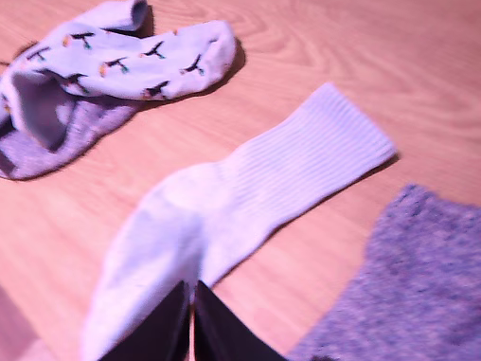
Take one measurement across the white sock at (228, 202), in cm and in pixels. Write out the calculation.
Real size ≈ 19.9 cm
Endpoints: (94, 299), (358, 110)
Size in pixels = √((358 - 94)² + (299 - 110)²) = 325 px
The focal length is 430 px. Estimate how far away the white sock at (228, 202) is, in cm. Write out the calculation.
Distance from the camera = focal length · real size / size in pixels = 430 · 19.9 / 325 = 26.3 cm
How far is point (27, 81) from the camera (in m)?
0.317
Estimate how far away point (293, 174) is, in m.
0.273
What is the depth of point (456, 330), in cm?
19.6
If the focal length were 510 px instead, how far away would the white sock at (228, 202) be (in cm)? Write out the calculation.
Distance from the camera = focal length · real size / size in pixels = 510 · 19.9 / 325 = 31.2 cm
